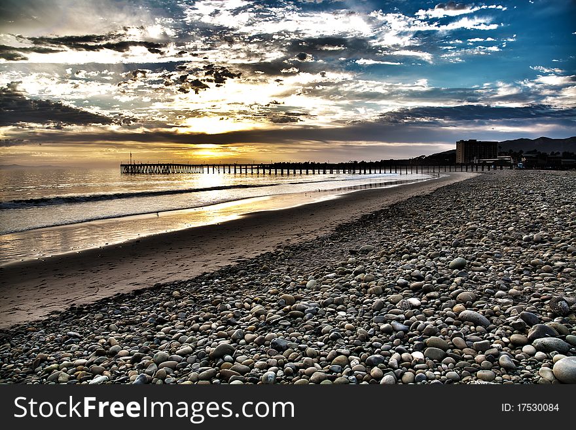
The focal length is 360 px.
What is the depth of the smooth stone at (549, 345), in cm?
327.9
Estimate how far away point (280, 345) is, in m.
3.771
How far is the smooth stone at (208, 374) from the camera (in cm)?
332.0
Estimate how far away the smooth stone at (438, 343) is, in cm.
347.1
